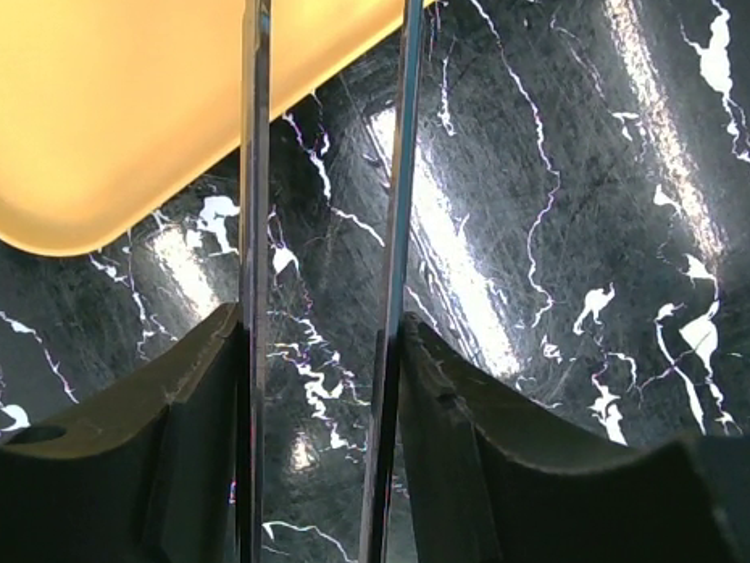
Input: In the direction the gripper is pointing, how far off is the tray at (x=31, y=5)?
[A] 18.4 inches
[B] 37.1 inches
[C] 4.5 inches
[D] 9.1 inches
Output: [C]
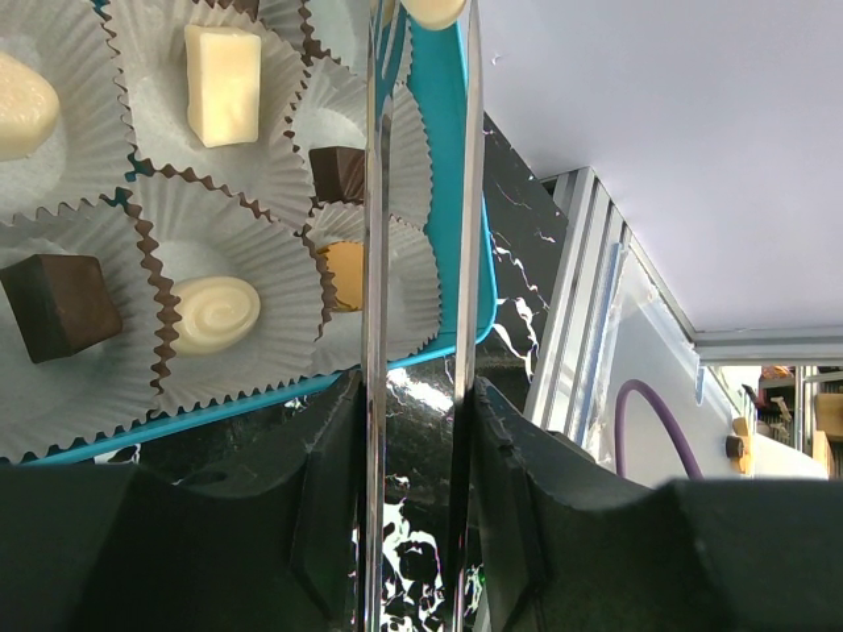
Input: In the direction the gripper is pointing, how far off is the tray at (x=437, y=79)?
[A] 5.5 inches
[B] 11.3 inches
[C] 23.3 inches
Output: [A]
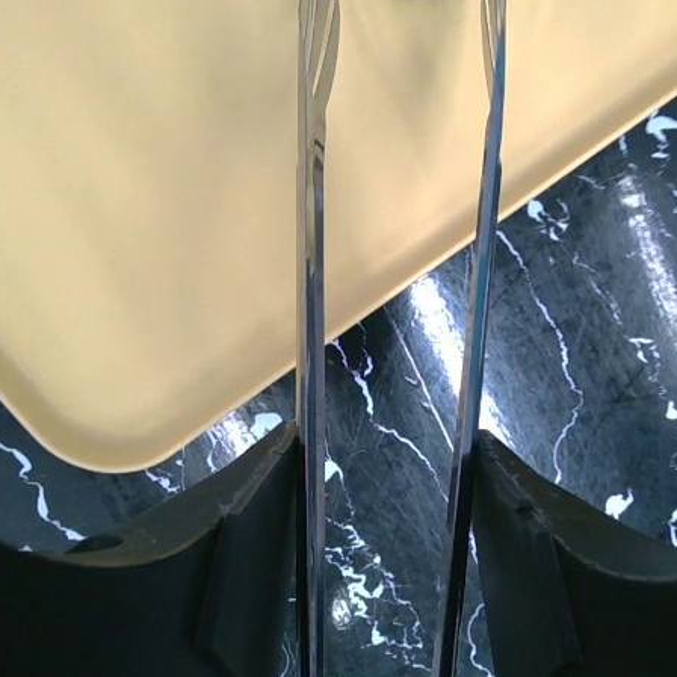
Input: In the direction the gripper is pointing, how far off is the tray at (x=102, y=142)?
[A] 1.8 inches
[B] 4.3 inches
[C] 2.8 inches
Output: [B]
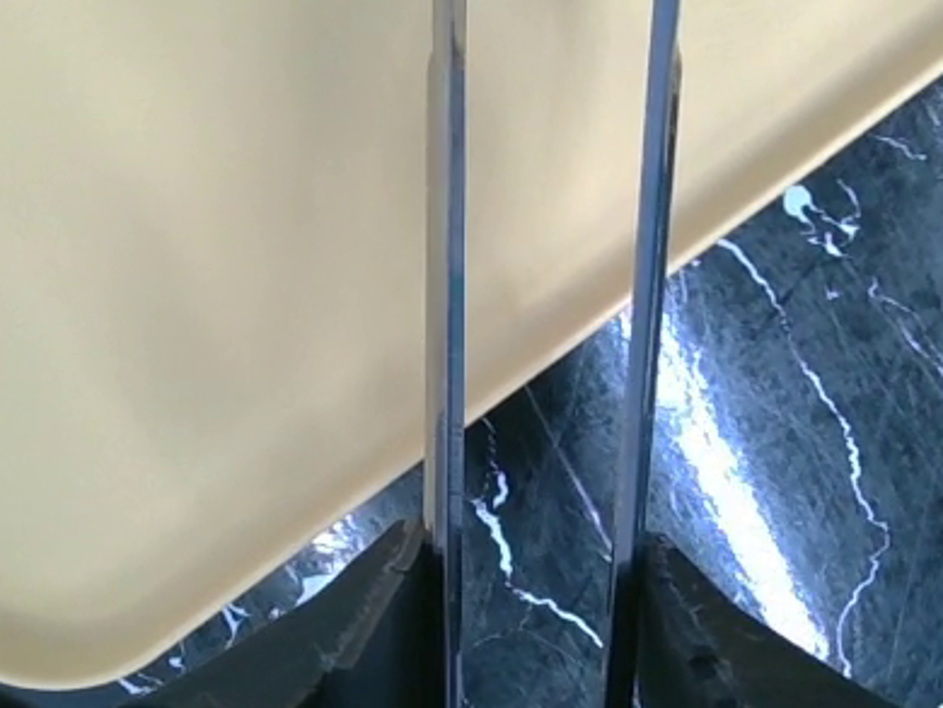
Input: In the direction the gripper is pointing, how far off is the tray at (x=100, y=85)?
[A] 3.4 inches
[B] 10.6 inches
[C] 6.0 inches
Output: [A]
